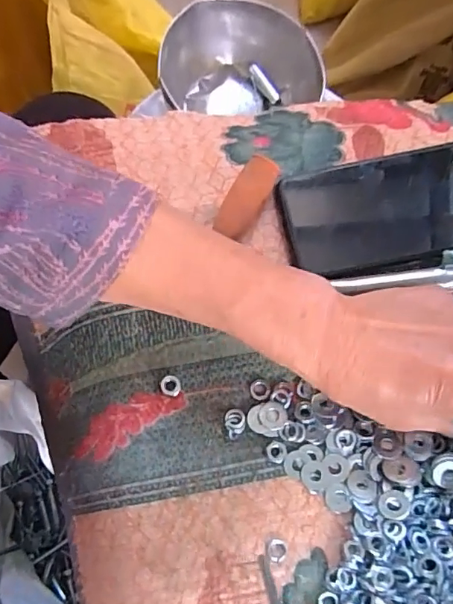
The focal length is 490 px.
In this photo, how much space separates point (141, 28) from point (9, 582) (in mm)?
741

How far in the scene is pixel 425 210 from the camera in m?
0.370

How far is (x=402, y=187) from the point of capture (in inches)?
14.68

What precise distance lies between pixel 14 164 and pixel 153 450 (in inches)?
7.16

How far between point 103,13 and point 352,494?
0.752 meters

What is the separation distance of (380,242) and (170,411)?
0.184 m

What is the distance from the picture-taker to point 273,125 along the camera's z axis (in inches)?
16.56

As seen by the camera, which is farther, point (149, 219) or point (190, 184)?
point (190, 184)

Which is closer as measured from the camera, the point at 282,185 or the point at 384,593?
the point at 384,593

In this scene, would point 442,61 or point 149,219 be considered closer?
point 149,219

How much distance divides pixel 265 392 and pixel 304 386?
0.087ft

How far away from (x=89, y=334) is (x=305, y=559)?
206 millimetres

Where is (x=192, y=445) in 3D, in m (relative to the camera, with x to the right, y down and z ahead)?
(-0.025, 0.099, 0.308)

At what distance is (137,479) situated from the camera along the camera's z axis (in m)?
0.293

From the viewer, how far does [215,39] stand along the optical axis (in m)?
0.498

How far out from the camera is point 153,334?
33.0 centimetres

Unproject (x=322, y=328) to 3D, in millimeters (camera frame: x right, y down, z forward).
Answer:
(49, 20, 274)

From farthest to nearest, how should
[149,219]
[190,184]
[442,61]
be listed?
[442,61]
[190,184]
[149,219]

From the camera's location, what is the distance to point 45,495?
0.527 m

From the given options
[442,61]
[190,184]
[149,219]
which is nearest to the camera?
[149,219]

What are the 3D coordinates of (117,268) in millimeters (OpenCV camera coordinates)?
(-61, -13, 265)

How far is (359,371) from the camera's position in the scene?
274mm

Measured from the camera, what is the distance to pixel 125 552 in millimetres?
281
